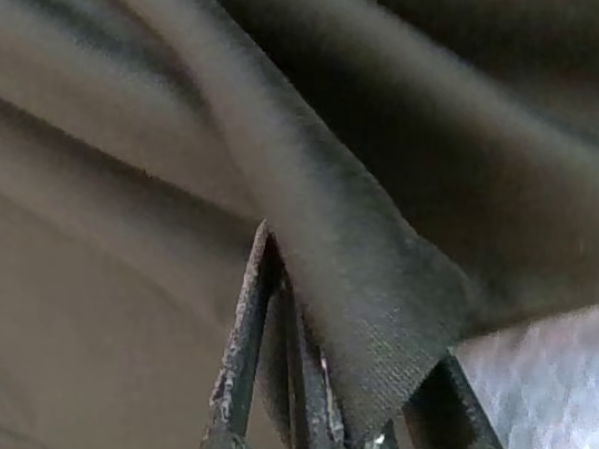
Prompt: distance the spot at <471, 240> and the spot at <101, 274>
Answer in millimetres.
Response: 102 millimetres

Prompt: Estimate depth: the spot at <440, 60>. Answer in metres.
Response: 0.151 metres

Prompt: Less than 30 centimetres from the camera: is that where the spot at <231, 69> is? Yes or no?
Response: yes

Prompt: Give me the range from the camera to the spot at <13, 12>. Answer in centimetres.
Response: 17.2 centimetres

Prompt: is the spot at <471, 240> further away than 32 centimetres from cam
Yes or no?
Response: no

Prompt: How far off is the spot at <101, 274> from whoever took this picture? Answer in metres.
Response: 0.198 metres

